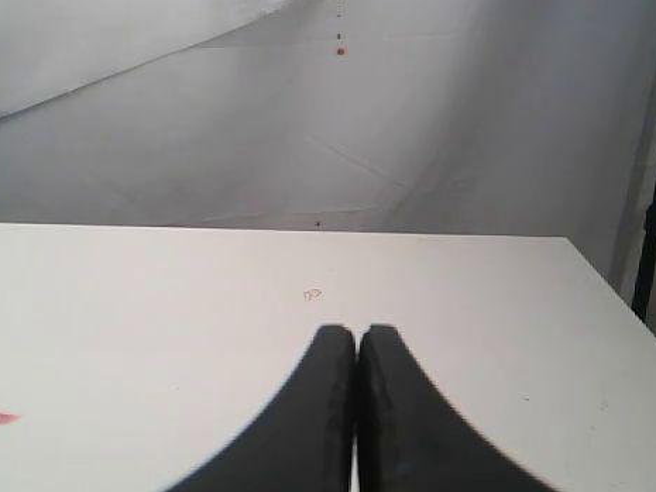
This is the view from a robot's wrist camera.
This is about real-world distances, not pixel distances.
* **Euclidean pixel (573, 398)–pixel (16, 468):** 0.358 meters
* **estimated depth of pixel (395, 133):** 0.971 meters
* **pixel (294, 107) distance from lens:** 0.947 meters
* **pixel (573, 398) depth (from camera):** 0.491 meters
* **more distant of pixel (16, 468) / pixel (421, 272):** Pixel (421, 272)
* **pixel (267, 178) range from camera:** 0.986 meters
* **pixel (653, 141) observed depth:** 1.000 meters
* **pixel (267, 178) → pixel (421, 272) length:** 0.394 meters
